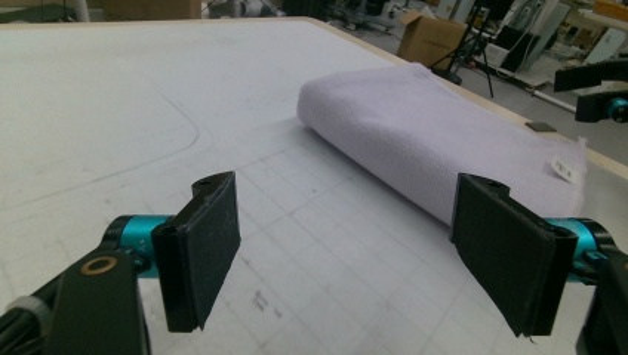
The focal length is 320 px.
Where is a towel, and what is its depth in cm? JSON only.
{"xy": [436, 148], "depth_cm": 20.1}
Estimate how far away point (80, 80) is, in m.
0.247
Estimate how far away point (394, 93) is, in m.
0.273
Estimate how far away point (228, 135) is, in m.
0.236
